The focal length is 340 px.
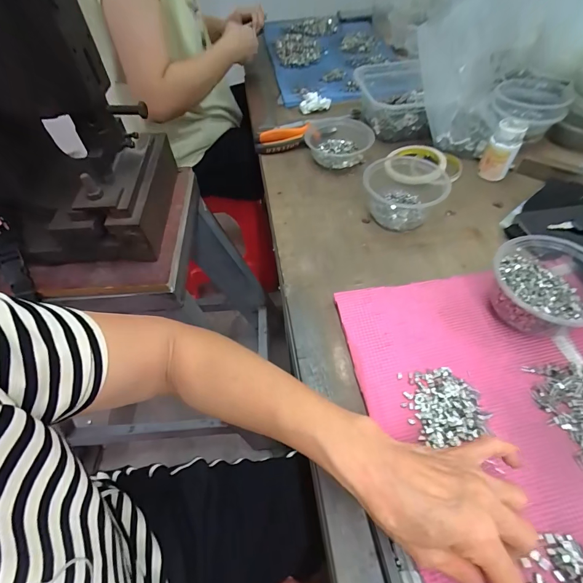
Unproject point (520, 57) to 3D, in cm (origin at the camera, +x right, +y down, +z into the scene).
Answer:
(39.9, -40.8, 60.0)

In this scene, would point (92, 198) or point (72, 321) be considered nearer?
point (72, 321)

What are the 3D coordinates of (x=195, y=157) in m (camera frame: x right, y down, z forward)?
(-0.234, -0.327, 0.838)

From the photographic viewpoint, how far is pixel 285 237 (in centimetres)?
50.1

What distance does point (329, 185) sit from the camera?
1.850ft

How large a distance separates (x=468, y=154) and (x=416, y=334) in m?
0.39

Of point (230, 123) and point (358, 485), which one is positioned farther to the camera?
point (230, 123)

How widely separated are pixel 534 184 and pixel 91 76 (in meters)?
0.65

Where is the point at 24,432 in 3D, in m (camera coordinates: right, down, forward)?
(-0.151, 0.079, 0.194)

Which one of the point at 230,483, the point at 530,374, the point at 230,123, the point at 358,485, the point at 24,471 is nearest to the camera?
the point at 24,471

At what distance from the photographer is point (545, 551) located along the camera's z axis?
0.874 feet

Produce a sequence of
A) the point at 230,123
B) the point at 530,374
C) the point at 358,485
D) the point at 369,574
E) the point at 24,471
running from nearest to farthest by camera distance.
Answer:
the point at 24,471, the point at 358,485, the point at 369,574, the point at 530,374, the point at 230,123

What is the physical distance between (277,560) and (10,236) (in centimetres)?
61.6

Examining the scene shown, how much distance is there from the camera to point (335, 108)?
71.7 centimetres

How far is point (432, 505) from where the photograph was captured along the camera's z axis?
0.23m

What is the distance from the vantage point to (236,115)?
2.970ft

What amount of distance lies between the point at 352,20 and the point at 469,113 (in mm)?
634

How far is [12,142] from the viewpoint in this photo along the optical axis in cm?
45.6

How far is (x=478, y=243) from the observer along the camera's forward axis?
1.589ft

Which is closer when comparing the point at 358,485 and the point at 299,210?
the point at 358,485

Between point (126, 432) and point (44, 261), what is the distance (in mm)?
530

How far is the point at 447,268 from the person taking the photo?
0.46 m

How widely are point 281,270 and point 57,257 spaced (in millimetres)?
340
